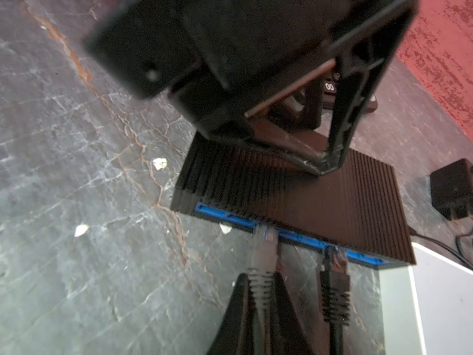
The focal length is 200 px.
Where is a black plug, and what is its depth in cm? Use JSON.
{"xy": [458, 190], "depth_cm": 18.9}
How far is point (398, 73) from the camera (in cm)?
36.2
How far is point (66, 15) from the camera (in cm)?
13.0
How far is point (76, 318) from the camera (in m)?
0.073
